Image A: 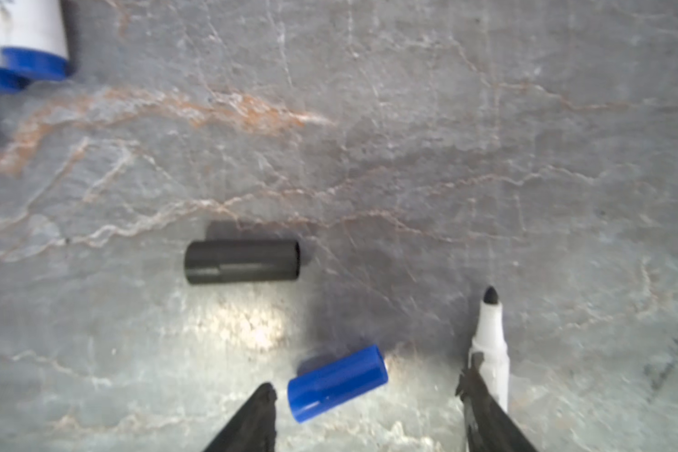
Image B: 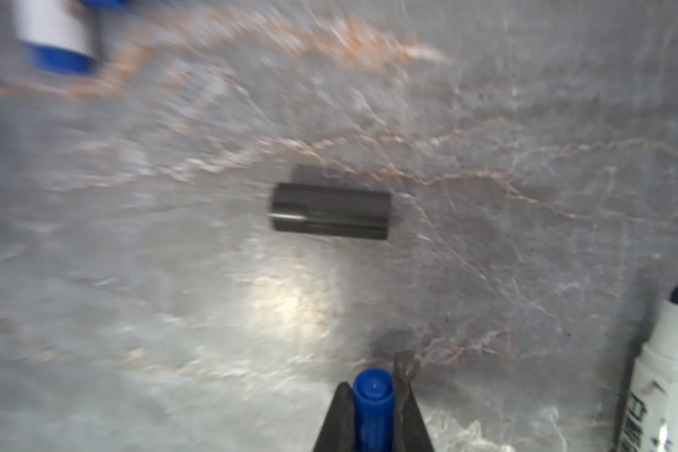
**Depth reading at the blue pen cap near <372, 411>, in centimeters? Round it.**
8 cm.

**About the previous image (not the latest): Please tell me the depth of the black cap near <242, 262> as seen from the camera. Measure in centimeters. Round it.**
10 cm.

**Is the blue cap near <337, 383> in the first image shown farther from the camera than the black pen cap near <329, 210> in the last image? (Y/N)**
Y.

